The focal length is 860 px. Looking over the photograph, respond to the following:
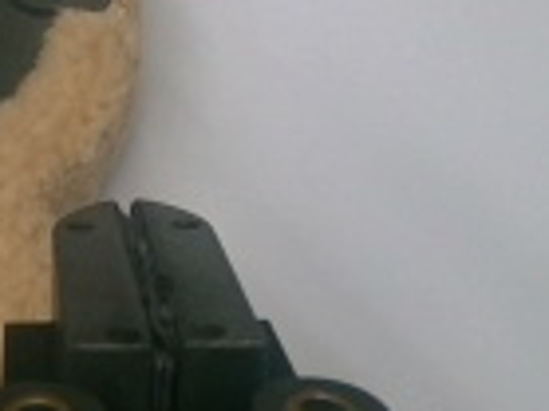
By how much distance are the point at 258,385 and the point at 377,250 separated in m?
0.119

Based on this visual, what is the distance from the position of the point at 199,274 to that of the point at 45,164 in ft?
0.263

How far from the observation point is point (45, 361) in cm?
8.3

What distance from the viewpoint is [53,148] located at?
16.4 centimetres

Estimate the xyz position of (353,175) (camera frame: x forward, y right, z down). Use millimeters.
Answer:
(205, 17, -7)

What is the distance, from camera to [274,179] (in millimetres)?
201

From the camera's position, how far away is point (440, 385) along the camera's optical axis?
7.40 inches

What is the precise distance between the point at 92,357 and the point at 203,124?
5.15 inches

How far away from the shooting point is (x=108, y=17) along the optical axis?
0.596ft

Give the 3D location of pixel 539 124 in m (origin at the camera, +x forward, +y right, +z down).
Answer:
(0.221, 0.059, -0.019)

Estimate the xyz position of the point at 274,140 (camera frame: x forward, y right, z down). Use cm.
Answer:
(20.5, -0.1, -1.5)

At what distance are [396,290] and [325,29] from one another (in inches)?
2.68

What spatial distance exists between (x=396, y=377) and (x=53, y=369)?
11.6cm

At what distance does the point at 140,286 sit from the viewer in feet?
0.293

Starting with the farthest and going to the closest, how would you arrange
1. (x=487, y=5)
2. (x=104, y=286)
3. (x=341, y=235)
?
(x=487, y=5) > (x=341, y=235) > (x=104, y=286)

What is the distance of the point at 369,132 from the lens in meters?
0.211

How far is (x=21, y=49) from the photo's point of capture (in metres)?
0.176

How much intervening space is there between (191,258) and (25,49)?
3.92 inches

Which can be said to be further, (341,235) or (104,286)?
(341,235)

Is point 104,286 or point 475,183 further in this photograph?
point 475,183

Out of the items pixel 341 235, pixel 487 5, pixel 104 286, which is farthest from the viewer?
pixel 487 5

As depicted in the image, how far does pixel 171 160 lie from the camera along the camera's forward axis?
19.8 cm
